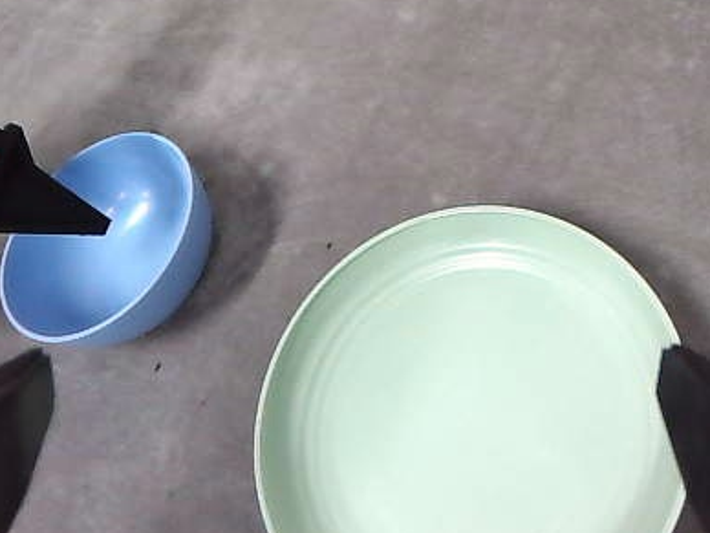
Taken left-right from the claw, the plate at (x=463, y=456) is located 4.8 cm to the right.
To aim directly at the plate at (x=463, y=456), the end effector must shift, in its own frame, down.
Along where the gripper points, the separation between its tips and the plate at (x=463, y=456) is 19.6 cm.
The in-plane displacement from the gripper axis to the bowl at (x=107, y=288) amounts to 15.4 cm to the left and 17.9 cm down.
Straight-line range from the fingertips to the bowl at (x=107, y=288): 42.1 cm.
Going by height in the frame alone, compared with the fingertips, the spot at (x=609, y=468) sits lower.
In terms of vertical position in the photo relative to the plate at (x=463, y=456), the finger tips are further up.
